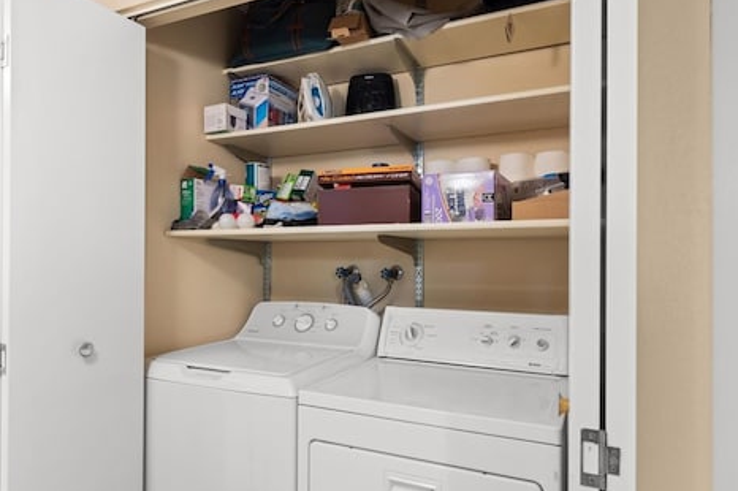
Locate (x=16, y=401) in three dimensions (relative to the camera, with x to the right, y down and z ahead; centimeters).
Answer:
(-90, 40, 131)

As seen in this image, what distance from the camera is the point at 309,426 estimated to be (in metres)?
1.39

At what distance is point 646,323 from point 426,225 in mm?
775

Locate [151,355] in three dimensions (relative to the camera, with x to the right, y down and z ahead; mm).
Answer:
(-793, 403, 1861)

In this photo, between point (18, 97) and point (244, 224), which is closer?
point (18, 97)

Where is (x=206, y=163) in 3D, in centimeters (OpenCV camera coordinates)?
(-67, -34, 214)

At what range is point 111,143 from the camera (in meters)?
1.57

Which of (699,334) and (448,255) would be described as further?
(448,255)

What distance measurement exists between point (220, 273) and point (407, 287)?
804mm

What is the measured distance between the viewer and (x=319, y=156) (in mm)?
2320

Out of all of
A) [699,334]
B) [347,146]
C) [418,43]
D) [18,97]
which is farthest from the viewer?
[347,146]

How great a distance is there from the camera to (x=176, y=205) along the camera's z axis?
78.0 inches

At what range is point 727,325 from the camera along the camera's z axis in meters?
0.88

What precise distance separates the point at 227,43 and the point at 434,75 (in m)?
0.91

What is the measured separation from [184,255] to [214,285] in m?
0.21

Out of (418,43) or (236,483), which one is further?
(418,43)

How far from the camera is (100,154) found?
1.53 metres

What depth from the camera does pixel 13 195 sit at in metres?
1.31

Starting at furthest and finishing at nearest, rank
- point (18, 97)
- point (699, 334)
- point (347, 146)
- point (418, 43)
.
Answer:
point (347, 146), point (418, 43), point (18, 97), point (699, 334)

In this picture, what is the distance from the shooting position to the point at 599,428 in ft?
2.86

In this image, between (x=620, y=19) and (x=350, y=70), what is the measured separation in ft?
4.51

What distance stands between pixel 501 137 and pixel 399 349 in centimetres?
90

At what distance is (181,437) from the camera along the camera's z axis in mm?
1623
